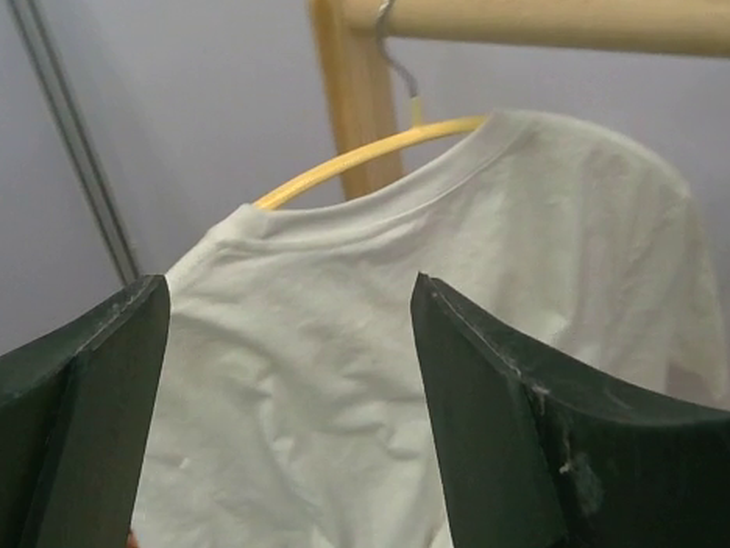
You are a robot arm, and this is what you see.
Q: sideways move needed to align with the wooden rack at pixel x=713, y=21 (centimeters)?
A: I'd say 15.4 cm to the right.
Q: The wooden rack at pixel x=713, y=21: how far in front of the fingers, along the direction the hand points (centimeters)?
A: Close to 11.5 cm.
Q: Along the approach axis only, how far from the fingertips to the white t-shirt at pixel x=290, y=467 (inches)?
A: 1.9 in in the pointing direction.
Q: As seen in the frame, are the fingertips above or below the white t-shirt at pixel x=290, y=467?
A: In the frame, the fingertips are above the white t-shirt at pixel x=290, y=467.
